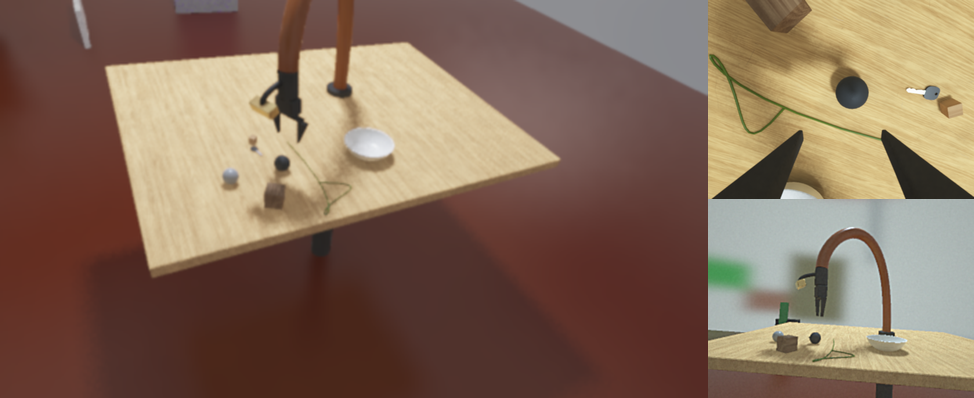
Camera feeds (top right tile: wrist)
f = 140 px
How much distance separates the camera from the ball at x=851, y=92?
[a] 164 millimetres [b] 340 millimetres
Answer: [a]
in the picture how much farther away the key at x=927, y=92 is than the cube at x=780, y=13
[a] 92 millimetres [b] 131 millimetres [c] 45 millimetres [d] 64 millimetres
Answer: [d]
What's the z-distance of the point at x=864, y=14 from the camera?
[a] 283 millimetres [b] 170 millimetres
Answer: [b]
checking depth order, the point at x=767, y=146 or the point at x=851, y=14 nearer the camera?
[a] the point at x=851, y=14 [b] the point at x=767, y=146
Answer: [a]
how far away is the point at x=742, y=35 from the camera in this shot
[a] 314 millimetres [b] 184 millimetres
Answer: [b]
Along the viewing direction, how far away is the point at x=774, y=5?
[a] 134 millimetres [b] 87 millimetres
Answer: [a]
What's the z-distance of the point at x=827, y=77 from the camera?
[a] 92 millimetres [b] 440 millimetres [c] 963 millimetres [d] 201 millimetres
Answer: [d]
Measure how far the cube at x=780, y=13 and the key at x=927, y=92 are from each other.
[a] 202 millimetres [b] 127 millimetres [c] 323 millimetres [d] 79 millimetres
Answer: [a]
